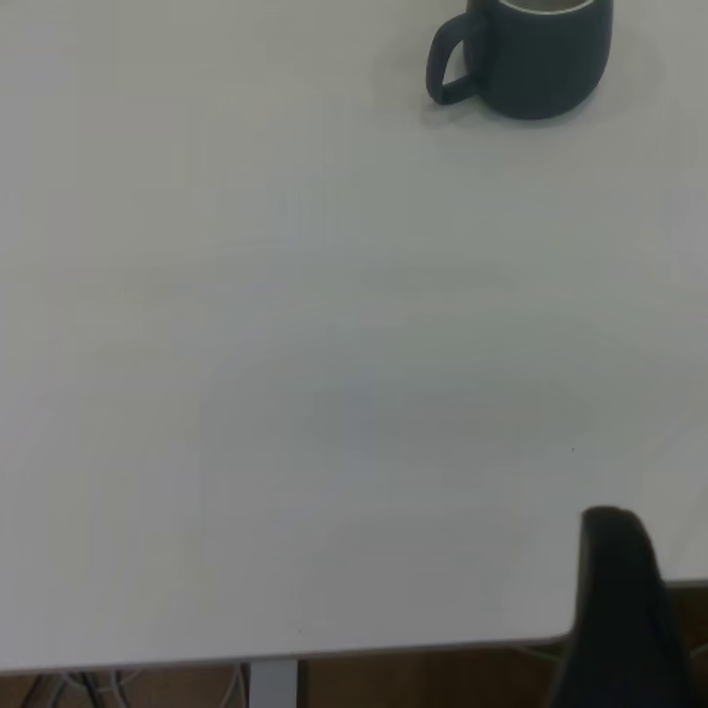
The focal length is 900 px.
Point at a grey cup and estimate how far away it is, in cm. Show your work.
Location: (534, 58)
Edges: (427, 60), (606, 60)
Size in pixels = 606 − 427 = 179 px
True size ≈ 11.5 cm
Depth = focal length × true size ÷ size in pixels = 900 × 11.5 ÷ 179 = 57.8 cm
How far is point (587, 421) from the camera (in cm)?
51.0
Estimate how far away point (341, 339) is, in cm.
53.0
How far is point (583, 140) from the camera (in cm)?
58.9
